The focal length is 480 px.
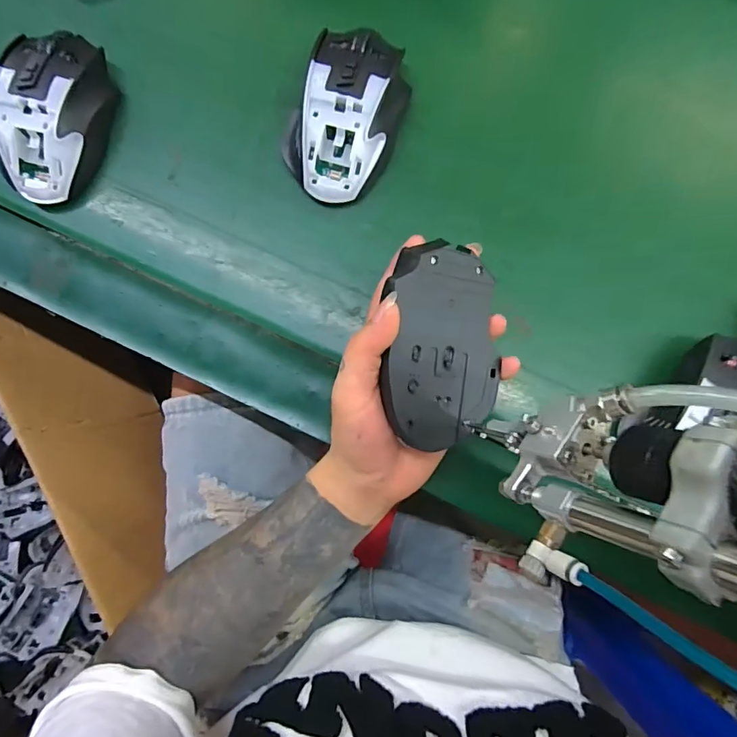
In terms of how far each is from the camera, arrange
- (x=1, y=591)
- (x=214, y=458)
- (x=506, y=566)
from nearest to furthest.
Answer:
(x=214, y=458), (x=506, y=566), (x=1, y=591)

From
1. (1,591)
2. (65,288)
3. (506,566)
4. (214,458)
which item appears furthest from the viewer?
(1,591)

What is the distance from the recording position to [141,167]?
0.351 m

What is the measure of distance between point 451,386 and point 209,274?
0.620ft

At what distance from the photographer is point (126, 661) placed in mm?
291

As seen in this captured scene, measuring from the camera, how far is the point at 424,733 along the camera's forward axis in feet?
0.958

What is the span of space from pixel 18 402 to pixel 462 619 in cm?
47.9

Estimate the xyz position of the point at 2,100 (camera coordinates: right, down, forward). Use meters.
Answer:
(-0.242, -0.174, 0.309)

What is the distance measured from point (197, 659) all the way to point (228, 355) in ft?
0.660

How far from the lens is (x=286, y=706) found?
285 millimetres

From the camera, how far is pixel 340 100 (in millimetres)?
323

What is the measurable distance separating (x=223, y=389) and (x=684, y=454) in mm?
264

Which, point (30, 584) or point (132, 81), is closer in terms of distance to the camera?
point (132, 81)

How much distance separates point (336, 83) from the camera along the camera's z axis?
320 millimetres

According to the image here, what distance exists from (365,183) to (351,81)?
0.199 ft

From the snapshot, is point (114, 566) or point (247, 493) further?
point (114, 566)

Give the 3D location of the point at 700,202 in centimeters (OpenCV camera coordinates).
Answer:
(26.7, -13.2, 42.6)

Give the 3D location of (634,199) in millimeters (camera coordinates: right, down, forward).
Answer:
(222, -140, 438)

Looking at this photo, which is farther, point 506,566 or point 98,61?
point 506,566

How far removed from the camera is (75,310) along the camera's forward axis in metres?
0.324

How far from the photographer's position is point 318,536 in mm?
298

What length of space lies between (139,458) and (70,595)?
0.201 meters

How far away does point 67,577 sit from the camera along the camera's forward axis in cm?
53.9
